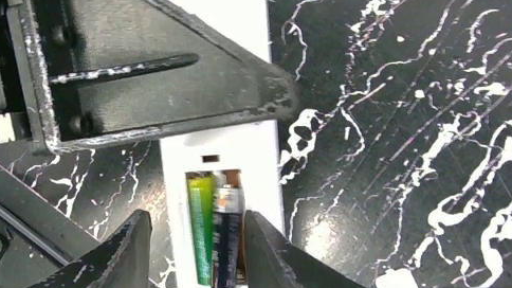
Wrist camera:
The distance from the camera to the black battery comes out to 6.0 inches.
Taken left-right from the claw, the black battery is located 0.4 inches right.
